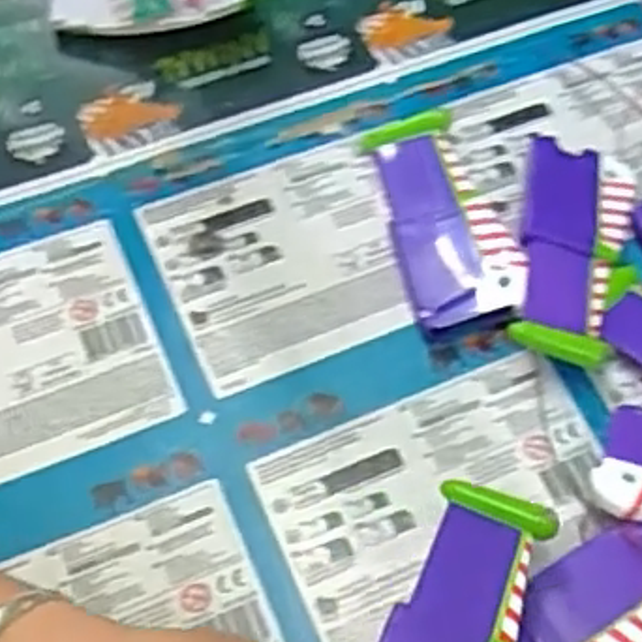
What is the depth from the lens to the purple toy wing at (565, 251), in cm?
46.6
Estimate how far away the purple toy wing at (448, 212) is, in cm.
48.2
